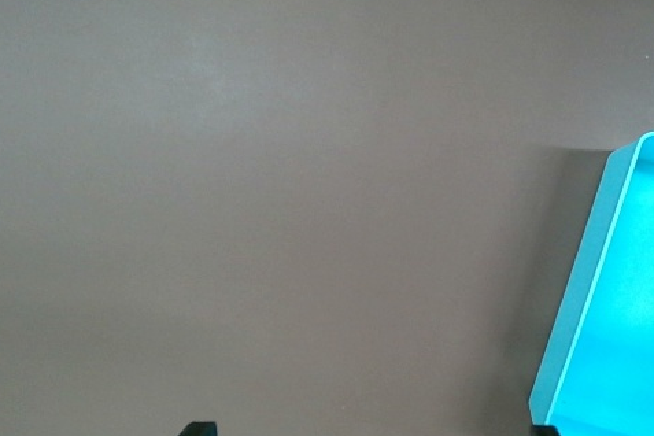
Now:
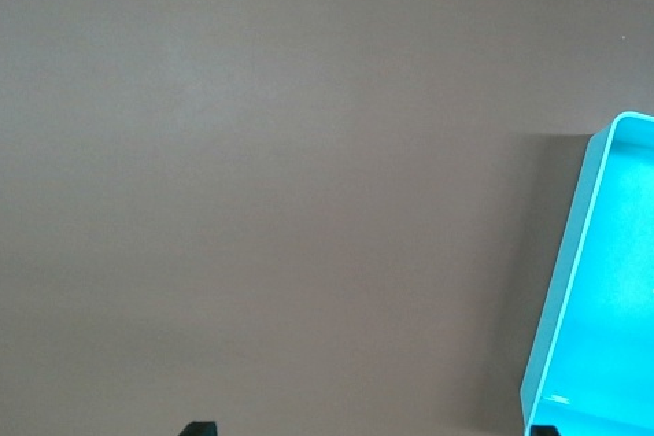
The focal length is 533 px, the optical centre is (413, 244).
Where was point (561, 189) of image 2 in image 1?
[578, 203]
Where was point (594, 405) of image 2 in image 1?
[600, 417]
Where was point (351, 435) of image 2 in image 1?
out of view
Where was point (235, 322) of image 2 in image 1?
[246, 321]
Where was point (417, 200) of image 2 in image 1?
[436, 207]
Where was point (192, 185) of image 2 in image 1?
[210, 182]
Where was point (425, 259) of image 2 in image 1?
[441, 266]
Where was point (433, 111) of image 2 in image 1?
[457, 120]
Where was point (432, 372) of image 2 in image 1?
[442, 378]
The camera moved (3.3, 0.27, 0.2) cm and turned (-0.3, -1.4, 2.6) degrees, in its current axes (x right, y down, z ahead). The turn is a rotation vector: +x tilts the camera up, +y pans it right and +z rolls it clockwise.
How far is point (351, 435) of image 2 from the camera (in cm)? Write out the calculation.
Match in image 1: out of view, so can't triangulate
Estimated depth ≈ 60.6 cm
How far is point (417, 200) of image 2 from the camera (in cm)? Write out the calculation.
Match in image 1: (436, 207)
Lens distortion: small
Corrected for the turn = (436, 207) rotated by (0.3, 1.4, -2.6) degrees = (447, 203)
Parallax in x = 447 - 417 = 30 px
Pixels from centre = 447 - 413 = 34 px
Depth = (focal length × move right - pixels from centre × move ahead) / parallax = (533 × 3.3 - 34 × 0.2) / 30 = (1758.9 - 6.8) / 30 = 1752.1 / 30 = 58.4 cm
